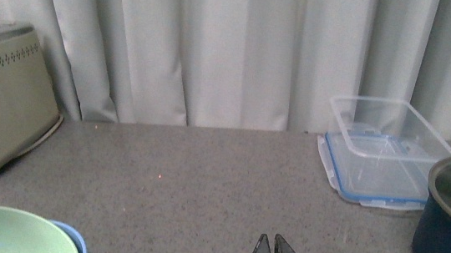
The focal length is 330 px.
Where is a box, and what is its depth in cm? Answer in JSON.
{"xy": [362, 161], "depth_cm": 42.0}
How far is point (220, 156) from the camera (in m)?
0.554
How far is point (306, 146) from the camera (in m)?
0.589
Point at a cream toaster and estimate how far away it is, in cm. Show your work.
Pixel: (12, 109)
Opposite edges: (14, 23), (14, 158)
Apparent size = 158 − 23 = 135 px
Physical size ≈ 21.3 cm
Distance from the camera = focal length × physical size / apparent size = 330 × 21.3 / 135 = 52.1 cm
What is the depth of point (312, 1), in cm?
53.1
